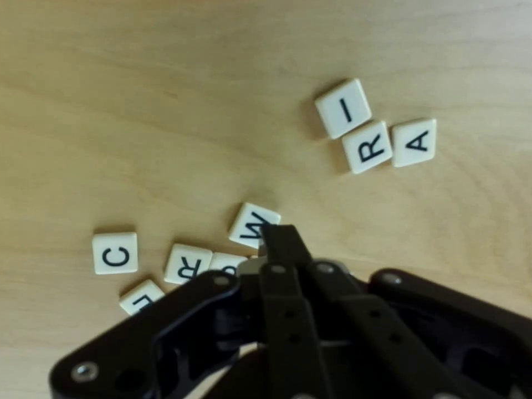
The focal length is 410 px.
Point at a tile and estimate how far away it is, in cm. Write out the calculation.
Location: (341, 104)
Endpoints: (322, 119), (365, 98)
Apparent span = sqrt((365 - 322)^2 + (119 - 98)^2) = 48 px
Physical span ≈ 1.9 cm
Distance from the camera = focal length * physical span / apparent span = 410 * 1.9 / 48 = 16.2 cm
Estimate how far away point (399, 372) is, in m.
0.08
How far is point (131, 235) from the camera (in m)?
0.17
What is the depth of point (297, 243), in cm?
14.9
